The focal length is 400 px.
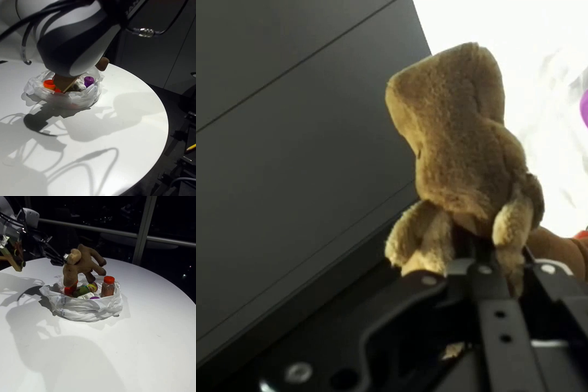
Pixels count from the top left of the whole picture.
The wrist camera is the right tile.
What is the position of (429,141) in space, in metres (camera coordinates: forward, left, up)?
(0.148, -0.014, 0.020)

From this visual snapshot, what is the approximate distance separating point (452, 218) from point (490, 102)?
0.149 ft

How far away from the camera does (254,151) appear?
1.28 metres

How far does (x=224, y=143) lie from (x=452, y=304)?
123.6 cm

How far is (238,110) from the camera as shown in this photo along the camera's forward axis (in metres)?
1.24

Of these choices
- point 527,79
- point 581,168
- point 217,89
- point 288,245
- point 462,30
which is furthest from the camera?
point 288,245

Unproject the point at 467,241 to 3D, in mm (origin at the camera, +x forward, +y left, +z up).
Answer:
(147, -28, -17)

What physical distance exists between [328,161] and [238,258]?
432 millimetres

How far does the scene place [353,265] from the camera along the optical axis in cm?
153.5

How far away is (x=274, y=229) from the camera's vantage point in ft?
4.44

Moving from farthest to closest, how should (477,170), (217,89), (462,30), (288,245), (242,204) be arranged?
(288,245), (242,204), (217,89), (462,30), (477,170)

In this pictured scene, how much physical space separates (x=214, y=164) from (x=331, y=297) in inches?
24.73

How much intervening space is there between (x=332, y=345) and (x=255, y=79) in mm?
1291

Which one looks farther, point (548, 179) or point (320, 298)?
point (320, 298)

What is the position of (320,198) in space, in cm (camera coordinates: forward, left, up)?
(143.6, 25.1, -0.9)

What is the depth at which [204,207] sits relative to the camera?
1218mm

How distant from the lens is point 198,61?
114.4 centimetres

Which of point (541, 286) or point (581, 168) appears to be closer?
point (541, 286)

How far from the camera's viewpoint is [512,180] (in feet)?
0.47

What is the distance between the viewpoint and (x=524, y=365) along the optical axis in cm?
7.6

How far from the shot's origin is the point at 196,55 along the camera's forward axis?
1.14m

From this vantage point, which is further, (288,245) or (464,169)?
(288,245)
